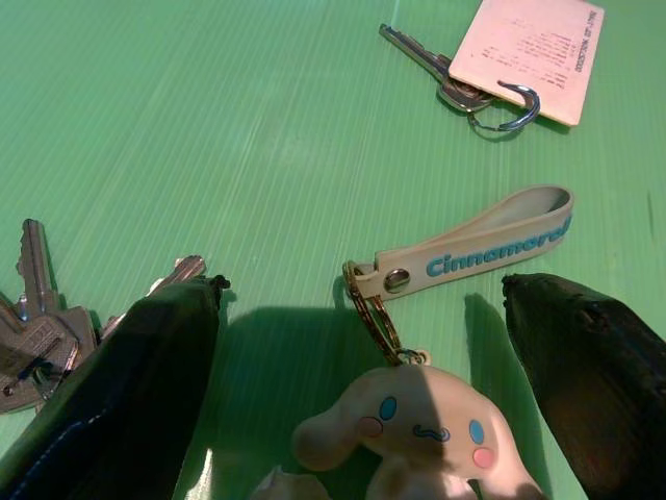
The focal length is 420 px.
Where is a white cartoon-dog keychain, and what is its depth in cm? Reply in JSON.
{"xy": [440, 436], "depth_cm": 8.1}
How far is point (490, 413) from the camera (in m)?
0.085
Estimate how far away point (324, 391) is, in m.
0.102
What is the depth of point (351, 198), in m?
0.125
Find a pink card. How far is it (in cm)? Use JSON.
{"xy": [537, 44], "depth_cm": 15.4}
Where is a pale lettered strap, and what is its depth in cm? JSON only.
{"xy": [528, 223], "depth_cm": 11.2}
